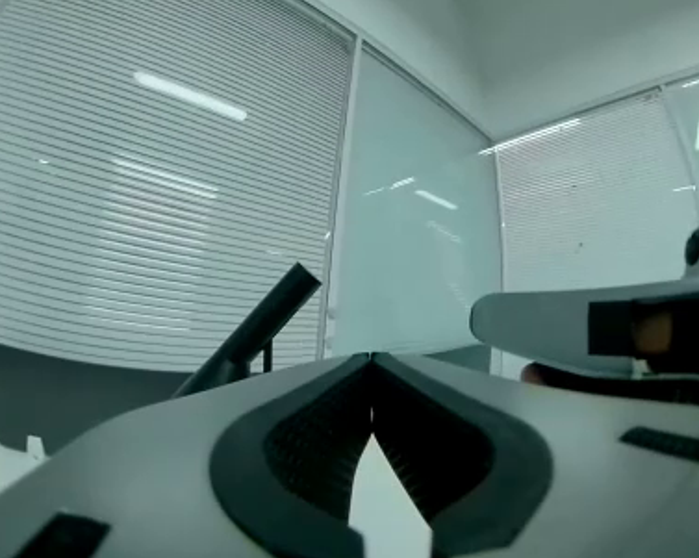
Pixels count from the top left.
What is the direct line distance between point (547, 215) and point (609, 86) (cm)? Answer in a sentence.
Measured point to point, point (547, 215) and point (609, 86) are 89.2 cm apart.

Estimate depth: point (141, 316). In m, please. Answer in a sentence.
Point (141, 316) has a depth from the camera of 0.577 m.

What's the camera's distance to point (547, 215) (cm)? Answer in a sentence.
Point (547, 215) lies at roughly 137.9 cm from the camera.

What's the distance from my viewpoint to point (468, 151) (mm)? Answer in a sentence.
The distance from the camera to point (468, 151) is 1429 mm.

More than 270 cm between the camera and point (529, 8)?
No

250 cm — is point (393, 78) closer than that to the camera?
Yes

